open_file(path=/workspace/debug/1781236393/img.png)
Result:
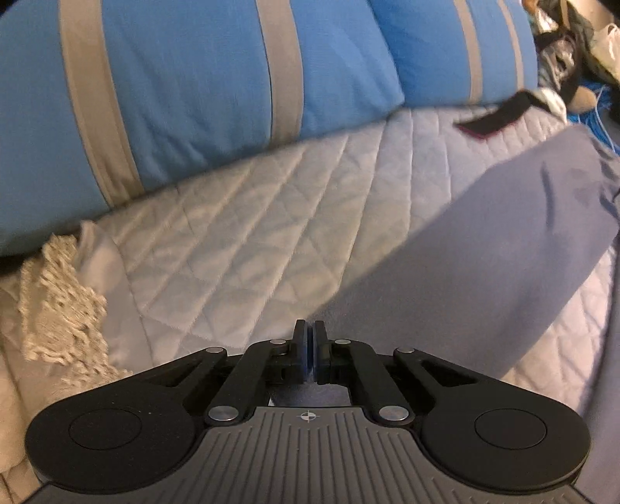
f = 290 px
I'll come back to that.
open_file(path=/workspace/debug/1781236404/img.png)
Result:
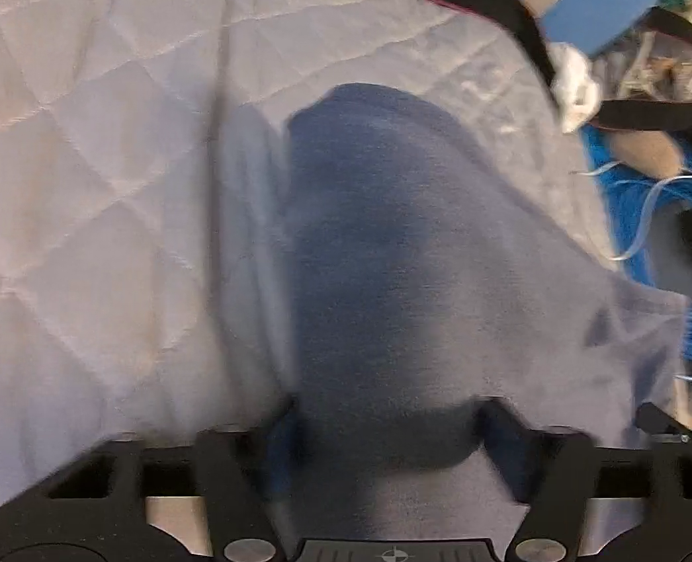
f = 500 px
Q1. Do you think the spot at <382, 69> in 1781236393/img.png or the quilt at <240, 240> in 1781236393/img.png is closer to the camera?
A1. The quilt at <240, 240> in 1781236393/img.png

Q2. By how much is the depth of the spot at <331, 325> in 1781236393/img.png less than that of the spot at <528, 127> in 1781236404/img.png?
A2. 26.5 centimetres

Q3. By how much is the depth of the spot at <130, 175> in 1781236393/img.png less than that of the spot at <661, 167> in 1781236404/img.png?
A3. 34.6 centimetres

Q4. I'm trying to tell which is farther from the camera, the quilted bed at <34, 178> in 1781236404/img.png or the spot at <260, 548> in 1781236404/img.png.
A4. The quilted bed at <34, 178> in 1781236404/img.png

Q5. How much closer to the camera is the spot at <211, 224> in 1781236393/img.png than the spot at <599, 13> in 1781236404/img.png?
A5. 26.7 centimetres

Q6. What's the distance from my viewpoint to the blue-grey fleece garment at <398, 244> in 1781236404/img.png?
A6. ~14.0 centimetres

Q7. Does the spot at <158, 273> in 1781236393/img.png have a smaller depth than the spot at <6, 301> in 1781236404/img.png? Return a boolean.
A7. False

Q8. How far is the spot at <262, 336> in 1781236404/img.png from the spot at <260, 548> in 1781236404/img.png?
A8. ~9.5 centimetres

